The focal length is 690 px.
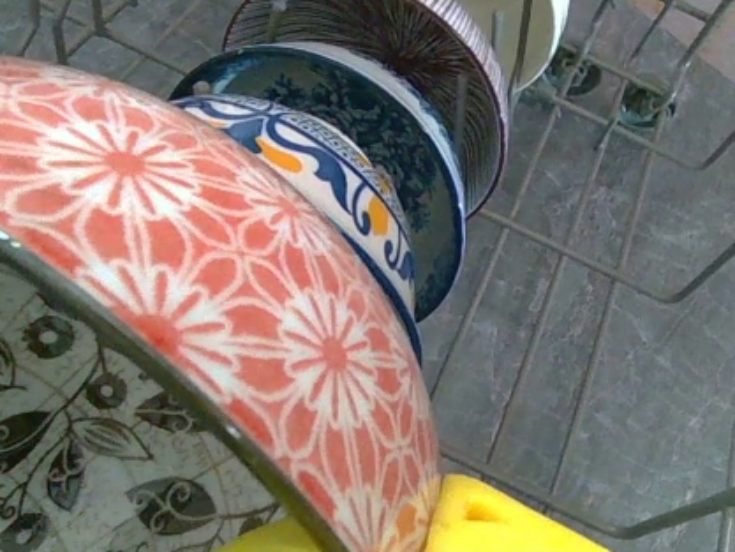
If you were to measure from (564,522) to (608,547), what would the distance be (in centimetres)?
2.0

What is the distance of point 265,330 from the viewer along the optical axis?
0.213 feet

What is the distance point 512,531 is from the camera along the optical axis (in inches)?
2.96

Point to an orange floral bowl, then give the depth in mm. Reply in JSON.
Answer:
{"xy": [200, 230], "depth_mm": 67}

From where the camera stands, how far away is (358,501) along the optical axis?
0.215 feet

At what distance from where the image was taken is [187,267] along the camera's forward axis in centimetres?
6.3

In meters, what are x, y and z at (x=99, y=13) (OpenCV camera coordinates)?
(-0.142, -0.140, 0.374)

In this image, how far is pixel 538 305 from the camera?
0.326m

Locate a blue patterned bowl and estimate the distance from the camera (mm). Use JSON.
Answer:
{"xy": [362, 138], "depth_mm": 207}

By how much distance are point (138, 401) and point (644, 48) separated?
1.361 feet

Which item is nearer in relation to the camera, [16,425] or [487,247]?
[16,425]

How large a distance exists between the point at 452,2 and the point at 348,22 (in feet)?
0.113

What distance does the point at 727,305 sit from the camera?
1.125ft

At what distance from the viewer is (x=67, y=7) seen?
1.209ft

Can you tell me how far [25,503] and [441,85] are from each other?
16.4 cm

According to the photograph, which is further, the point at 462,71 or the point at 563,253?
the point at 563,253

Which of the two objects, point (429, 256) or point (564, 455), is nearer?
point (429, 256)

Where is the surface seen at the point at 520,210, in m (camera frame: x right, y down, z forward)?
(0.080, -0.034, 0.354)

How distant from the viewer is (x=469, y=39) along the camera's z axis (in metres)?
0.216
